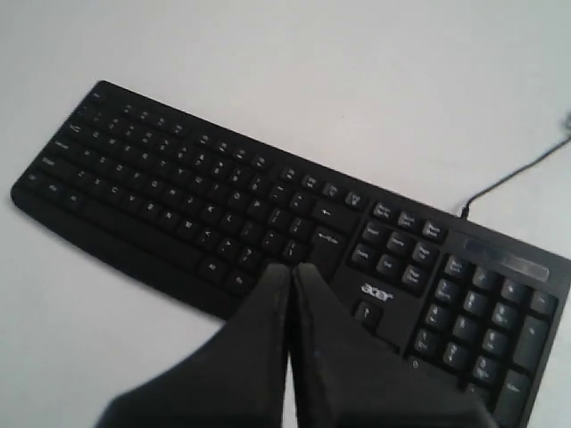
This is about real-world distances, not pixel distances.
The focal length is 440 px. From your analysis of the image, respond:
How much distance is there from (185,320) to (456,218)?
8.73 inches

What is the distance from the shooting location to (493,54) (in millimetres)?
432

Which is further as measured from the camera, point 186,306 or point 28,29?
point 28,29

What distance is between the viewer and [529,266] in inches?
12.29

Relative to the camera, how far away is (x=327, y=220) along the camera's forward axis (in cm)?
34.5

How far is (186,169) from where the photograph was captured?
38.0 cm

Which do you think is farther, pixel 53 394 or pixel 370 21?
pixel 370 21

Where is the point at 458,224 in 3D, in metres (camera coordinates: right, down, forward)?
(0.130, 0.021, 0.333)

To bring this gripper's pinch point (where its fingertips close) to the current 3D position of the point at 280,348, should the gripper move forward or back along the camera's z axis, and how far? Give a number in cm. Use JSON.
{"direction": "back", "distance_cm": 4.3}

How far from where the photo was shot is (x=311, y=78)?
444 millimetres

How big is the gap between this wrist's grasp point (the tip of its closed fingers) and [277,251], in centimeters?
22.1

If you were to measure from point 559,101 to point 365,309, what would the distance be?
266 mm

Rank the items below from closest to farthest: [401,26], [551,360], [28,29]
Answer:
[551,360]
[401,26]
[28,29]

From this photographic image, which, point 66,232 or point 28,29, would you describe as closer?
point 66,232

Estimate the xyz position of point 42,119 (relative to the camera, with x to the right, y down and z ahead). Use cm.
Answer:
(-24.4, -7.8, 44.7)

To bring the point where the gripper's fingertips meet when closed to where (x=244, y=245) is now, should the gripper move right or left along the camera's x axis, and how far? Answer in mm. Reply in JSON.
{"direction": "left", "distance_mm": 33}

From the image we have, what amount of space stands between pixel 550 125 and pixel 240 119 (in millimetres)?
279

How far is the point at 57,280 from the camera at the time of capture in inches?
14.41

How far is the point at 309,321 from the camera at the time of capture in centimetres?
8.6

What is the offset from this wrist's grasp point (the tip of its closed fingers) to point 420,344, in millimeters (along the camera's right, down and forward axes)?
(90, 66, 178)

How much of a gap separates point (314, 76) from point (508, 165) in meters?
0.198

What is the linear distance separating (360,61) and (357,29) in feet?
0.144

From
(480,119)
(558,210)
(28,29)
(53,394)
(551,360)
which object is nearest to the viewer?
(551,360)

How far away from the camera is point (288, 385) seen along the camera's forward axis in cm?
10.7

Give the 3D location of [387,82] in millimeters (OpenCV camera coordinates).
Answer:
(100, -112, 432)

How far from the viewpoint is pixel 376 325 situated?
0.309 meters

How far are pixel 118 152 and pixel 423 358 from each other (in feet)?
0.989
